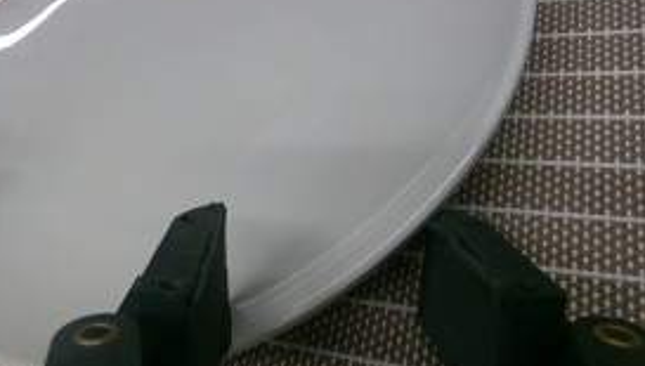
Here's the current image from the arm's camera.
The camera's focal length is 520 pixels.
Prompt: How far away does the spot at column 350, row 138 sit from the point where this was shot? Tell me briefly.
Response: The camera is 133 mm from the spot at column 350, row 138.

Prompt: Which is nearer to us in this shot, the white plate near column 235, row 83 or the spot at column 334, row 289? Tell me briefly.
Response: The spot at column 334, row 289, it seems.

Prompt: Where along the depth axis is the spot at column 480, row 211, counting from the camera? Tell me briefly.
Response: Around 119 mm.

